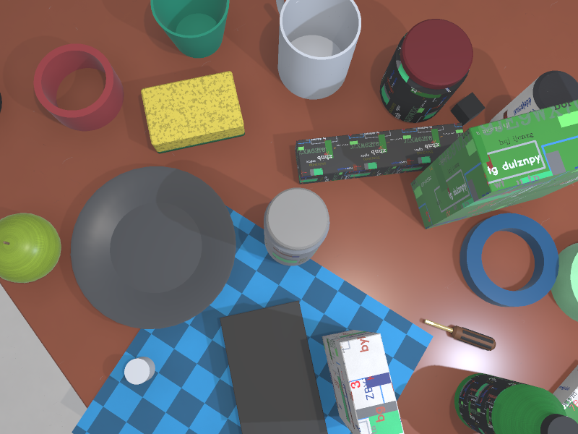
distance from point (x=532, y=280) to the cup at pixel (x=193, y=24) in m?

0.537 m

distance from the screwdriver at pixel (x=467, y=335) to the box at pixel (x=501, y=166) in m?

0.249 m

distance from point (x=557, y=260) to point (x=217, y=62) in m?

0.488 m

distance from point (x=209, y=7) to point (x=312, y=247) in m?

0.364 m

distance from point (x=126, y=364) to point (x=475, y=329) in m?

0.418 m

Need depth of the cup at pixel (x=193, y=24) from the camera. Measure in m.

0.726 m

